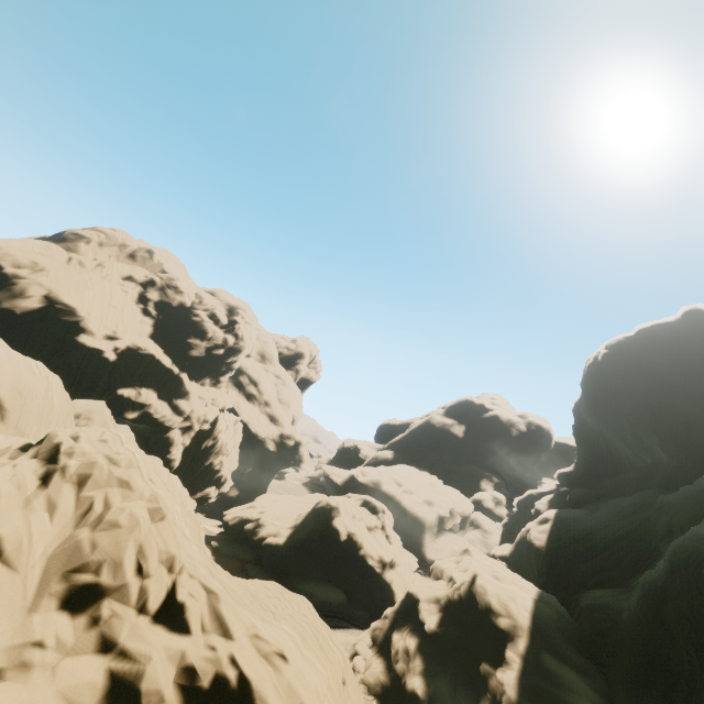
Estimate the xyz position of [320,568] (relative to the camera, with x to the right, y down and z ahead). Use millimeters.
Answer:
(-3880, 26750, 43562)

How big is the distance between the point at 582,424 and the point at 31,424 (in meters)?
65.7

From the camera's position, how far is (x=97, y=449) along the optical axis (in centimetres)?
1537

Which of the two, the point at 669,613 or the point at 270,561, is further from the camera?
the point at 270,561

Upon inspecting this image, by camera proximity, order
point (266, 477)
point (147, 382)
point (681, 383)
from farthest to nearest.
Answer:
point (266, 477)
point (147, 382)
point (681, 383)

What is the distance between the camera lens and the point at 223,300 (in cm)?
6888

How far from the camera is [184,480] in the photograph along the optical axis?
55.0 meters

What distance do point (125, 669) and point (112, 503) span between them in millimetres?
5383

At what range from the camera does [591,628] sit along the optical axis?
1159 inches

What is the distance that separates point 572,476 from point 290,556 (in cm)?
4225

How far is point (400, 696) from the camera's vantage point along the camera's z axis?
89.4 feet

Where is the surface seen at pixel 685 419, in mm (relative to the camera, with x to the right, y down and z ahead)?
(36456, 7387, 38438)

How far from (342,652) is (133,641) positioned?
884 centimetres

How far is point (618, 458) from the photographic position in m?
48.4

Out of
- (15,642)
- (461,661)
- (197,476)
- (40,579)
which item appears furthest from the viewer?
(197,476)

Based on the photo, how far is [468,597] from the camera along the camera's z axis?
31.0 meters

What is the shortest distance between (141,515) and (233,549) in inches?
1515

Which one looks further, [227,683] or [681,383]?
[681,383]

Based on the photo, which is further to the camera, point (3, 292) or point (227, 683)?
point (3, 292)

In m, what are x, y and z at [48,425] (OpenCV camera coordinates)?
(-23.06, 5.57, 26.78)

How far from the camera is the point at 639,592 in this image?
1041 inches

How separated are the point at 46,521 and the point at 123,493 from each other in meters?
2.40

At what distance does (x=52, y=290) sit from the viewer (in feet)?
140
